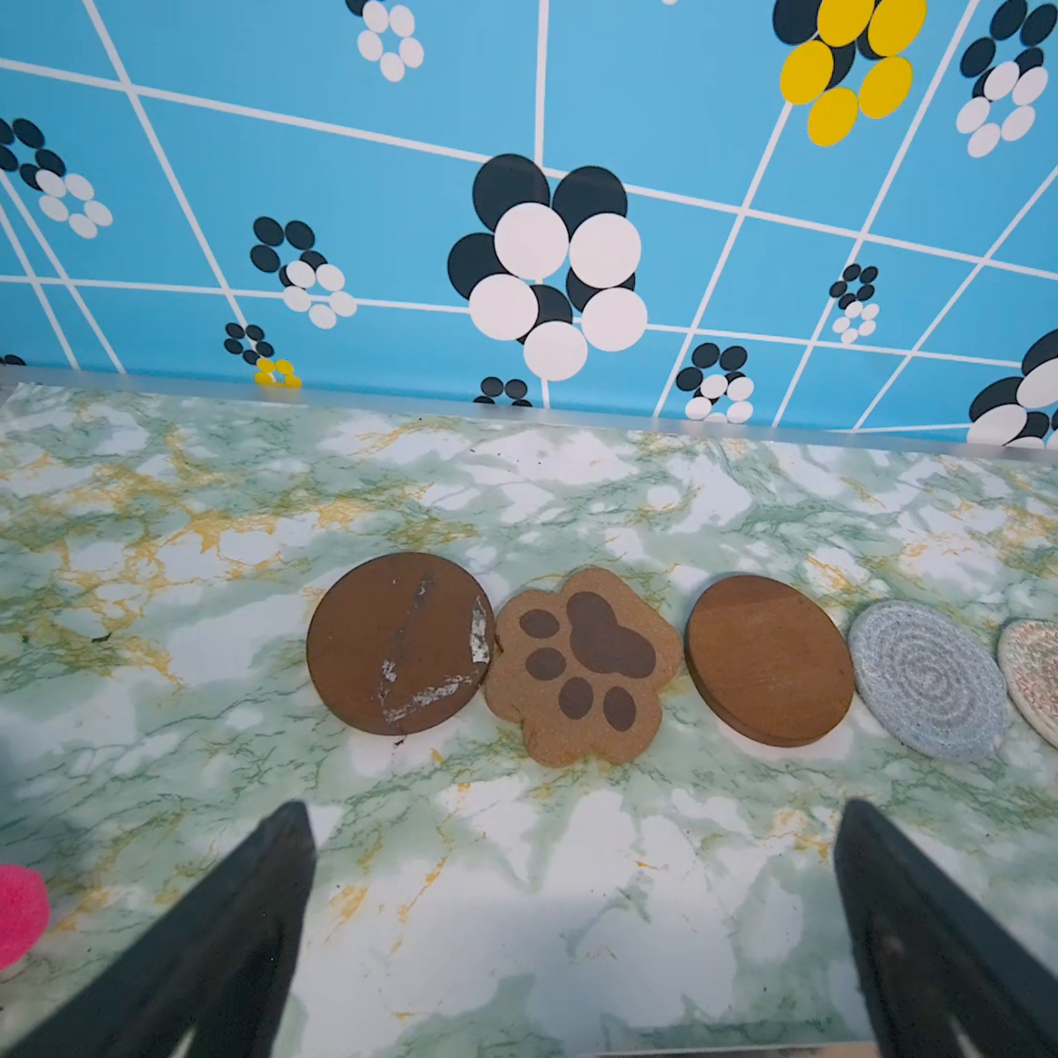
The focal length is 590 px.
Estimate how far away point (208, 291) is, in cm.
46.6
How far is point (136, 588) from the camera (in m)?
0.377
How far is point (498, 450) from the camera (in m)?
0.491
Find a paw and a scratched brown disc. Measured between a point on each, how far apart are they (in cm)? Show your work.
Paw: pixel (580, 663), depth ≈ 37.3 cm
Scratched brown disc: pixel (399, 641), depth ≈ 36.3 cm
Gap across the image ≈ 11.2 cm
Depth gap = 37.3 - 36.3 = 1.0 cm
Total distance = sqrt(gap across the image^2 + depth gap^2) = sqrt(11.2^2 + 1.0^2) = 11.2 cm
